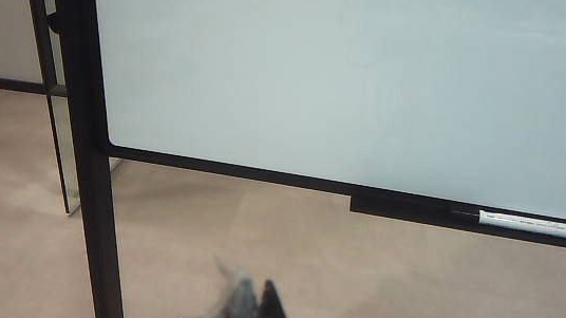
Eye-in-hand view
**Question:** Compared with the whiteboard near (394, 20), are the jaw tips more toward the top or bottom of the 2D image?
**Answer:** bottom

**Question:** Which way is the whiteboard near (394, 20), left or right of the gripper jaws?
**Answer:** right

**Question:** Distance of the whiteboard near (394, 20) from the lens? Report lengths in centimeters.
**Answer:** 46.6

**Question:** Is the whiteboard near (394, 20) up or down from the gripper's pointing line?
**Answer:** down

